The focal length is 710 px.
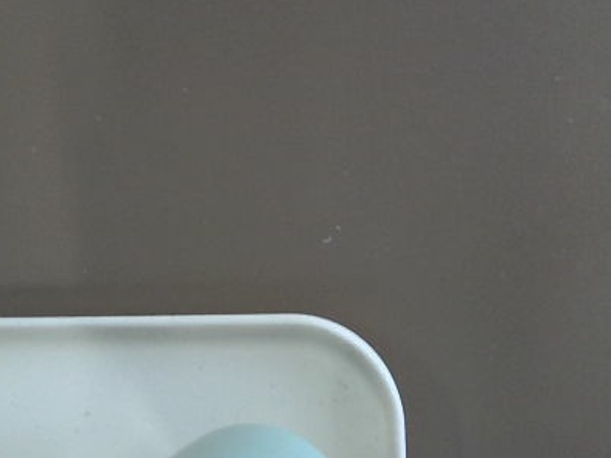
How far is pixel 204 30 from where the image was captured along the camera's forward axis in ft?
0.77

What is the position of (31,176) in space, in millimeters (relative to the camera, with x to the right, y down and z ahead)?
(-97, -18, 252)

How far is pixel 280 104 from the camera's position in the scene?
0.23m

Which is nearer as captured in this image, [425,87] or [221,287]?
[425,87]

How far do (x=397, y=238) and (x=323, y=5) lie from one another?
3.01 inches

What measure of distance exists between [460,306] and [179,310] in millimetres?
95

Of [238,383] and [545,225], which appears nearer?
[545,225]

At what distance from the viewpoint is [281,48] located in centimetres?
22.9

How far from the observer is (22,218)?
0.26 meters

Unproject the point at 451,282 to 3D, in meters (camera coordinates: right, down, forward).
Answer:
(0.046, 0.017, 0.224)

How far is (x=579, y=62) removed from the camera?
0.21 metres

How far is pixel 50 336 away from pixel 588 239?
18.5 cm

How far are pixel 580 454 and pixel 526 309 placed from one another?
4.9 cm

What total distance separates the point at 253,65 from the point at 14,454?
167 mm

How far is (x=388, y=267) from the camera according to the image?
0.747ft

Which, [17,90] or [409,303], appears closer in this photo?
[409,303]

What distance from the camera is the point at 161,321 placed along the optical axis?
0.24 m

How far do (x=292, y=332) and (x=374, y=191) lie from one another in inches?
2.08

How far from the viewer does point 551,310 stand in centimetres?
21.8

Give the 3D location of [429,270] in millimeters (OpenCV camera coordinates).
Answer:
(39, 13, 225)

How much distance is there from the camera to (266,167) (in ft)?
0.77
